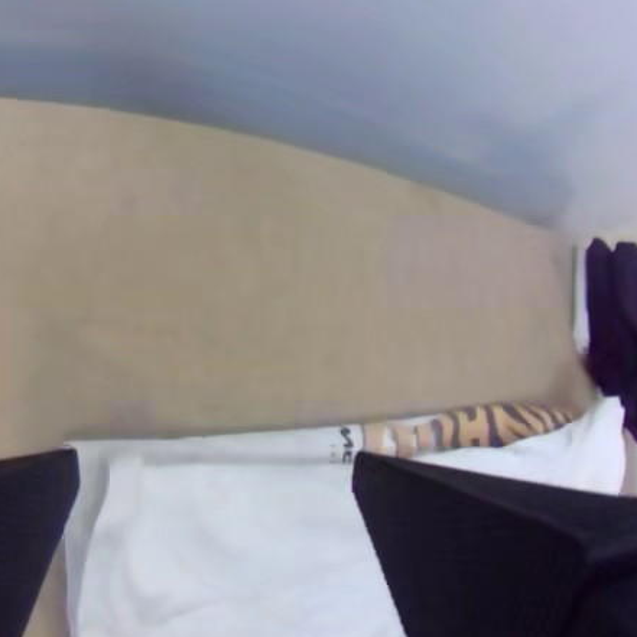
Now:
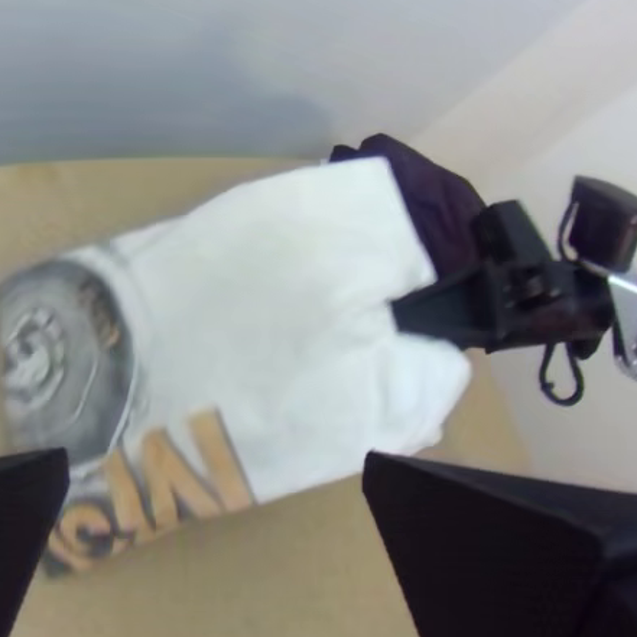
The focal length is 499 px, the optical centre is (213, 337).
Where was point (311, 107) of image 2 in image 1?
[565, 186]
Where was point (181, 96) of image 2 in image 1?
[490, 147]
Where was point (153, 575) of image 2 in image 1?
hidden
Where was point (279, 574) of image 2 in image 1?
hidden
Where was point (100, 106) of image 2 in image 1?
[433, 133]
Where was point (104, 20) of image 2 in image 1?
[487, 70]
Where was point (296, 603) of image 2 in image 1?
hidden
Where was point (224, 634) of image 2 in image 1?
out of view
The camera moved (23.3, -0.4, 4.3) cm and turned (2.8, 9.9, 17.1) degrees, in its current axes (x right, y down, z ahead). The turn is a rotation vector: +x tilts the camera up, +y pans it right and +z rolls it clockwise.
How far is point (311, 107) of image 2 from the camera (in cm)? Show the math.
Match in image 1: (565, 186)
Lens distortion: too large to triangulate
Estimated depth ≈ 75.2 cm
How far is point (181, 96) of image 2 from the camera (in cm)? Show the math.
Match in image 1: (490, 147)
Lens distortion: too large to triangulate
Estimated depth ≈ 60.2 cm
